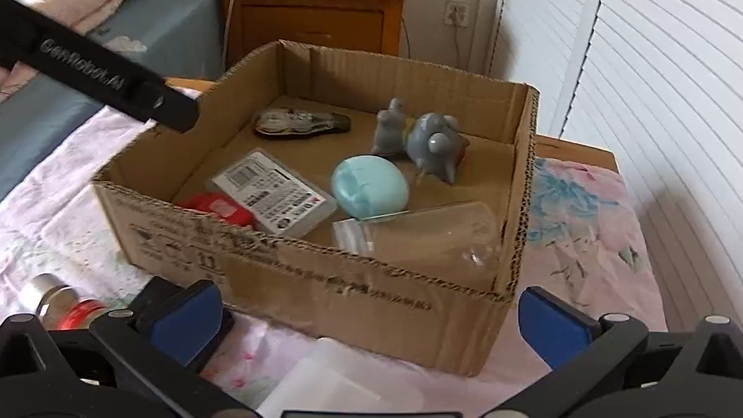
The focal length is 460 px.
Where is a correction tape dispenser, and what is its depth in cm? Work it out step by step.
Pixel: (300, 121)
Opposite edges: (253, 123), (350, 123)
Apparent size = 350 − 253 = 97 px
Real size ≈ 8.7 cm
Distance = focal length × real size ÷ apparent size = 460 × 8.7 ÷ 97 = 41.3 cm
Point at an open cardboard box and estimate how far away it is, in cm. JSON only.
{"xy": [325, 283], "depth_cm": 22.5}
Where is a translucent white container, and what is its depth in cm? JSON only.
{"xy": [338, 375], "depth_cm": 18.9}
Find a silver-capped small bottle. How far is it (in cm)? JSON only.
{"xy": [58, 301], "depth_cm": 21.6}
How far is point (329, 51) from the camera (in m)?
0.425
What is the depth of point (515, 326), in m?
0.274
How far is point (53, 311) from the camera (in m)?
0.211
